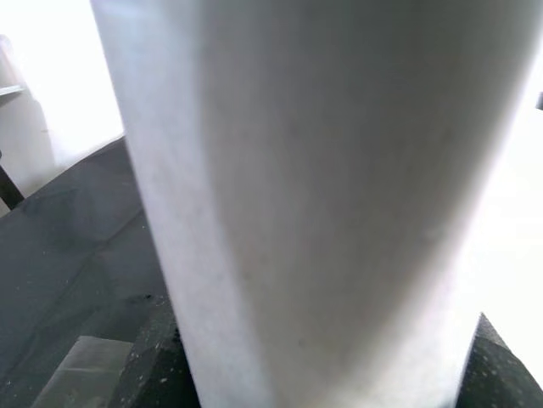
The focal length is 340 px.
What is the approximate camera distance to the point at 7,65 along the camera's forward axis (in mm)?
778

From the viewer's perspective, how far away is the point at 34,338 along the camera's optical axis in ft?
0.818

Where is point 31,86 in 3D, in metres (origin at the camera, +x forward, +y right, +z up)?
(0.863, -0.612, 0.291)

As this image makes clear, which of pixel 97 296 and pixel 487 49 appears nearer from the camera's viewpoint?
pixel 487 49

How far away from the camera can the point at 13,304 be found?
284 millimetres

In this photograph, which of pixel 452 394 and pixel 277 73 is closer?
pixel 277 73

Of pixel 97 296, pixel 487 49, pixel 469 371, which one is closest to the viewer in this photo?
pixel 487 49

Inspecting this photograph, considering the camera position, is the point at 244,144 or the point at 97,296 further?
the point at 97,296

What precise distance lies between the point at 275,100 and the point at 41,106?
1.058 metres

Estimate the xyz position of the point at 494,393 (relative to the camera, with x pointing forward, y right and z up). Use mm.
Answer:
(62, 41, -35)

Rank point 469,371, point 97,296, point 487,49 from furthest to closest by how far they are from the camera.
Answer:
point 97,296 → point 469,371 → point 487,49

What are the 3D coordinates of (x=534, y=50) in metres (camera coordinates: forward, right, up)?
(0.044, 0.034, 0.019)

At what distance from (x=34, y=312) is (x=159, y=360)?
274mm

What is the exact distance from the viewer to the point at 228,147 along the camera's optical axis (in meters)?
0.047

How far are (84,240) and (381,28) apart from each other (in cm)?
37.9

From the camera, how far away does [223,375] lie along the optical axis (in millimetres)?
65

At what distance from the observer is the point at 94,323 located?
254 millimetres

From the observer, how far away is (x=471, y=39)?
42 mm

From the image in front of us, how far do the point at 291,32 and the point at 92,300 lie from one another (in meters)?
0.296

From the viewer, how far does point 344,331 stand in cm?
5.6

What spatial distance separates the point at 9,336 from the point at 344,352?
11.69 inches

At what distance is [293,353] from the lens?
0.191 feet
